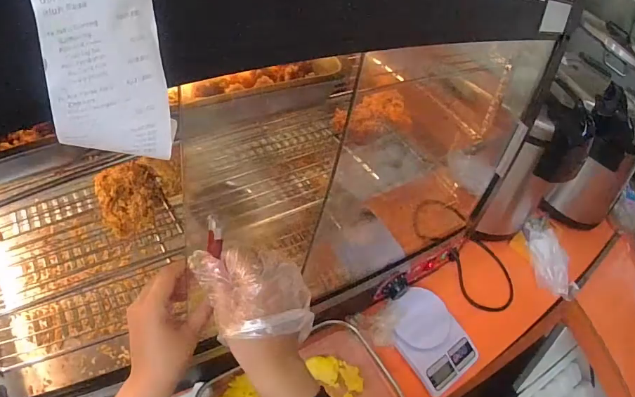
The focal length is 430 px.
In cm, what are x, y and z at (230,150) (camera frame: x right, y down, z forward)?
(-16.5, -9.2, 81.3)

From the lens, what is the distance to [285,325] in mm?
356

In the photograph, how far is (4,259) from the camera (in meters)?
0.524

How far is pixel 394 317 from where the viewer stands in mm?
726

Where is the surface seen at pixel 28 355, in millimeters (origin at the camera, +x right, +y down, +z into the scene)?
(-372, 212, 450)

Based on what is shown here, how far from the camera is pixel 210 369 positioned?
2.004 feet

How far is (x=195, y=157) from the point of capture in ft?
2.558

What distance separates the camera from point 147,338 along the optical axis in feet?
1.185

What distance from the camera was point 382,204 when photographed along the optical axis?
0.912 metres

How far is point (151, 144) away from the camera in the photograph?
0.199 metres

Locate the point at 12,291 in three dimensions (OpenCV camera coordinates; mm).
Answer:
(-436, 135, 502)

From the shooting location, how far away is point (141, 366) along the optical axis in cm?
35.9
